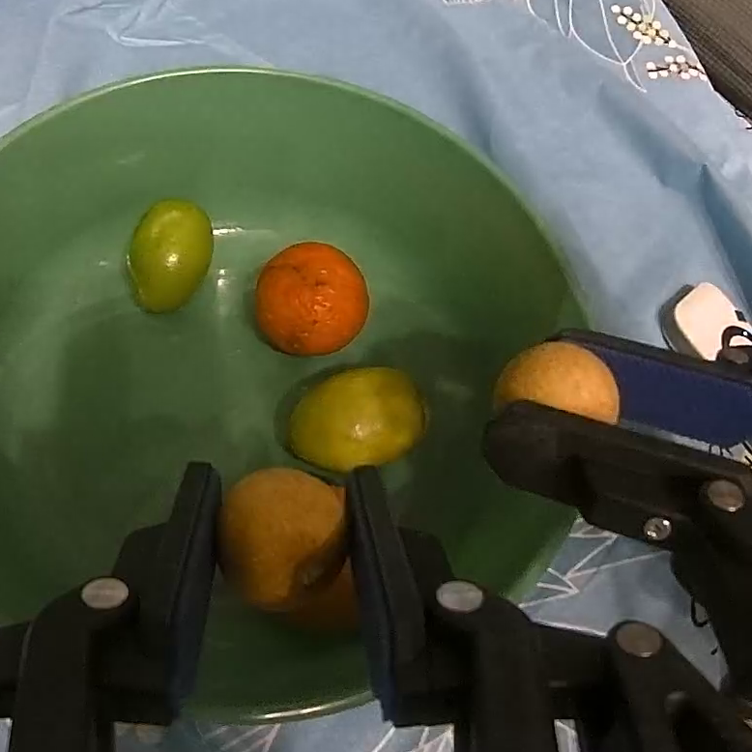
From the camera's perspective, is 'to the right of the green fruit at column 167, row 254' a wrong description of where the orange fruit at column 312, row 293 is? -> no
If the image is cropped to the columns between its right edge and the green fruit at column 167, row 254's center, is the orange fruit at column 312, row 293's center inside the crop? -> yes
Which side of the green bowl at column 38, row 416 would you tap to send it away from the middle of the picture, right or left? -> right
